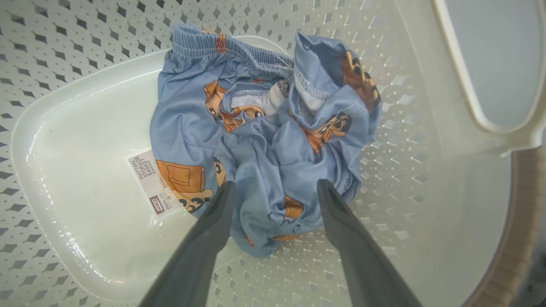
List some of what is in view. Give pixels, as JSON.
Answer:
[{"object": "label sticker", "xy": [147, 179]}, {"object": "basket", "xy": [76, 140]}, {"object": "clothes", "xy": [265, 140]}]

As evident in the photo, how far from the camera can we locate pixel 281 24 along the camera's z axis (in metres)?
0.213

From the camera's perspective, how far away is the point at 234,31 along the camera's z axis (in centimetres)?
20.1

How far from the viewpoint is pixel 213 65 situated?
0.620 feet

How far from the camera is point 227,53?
185 mm
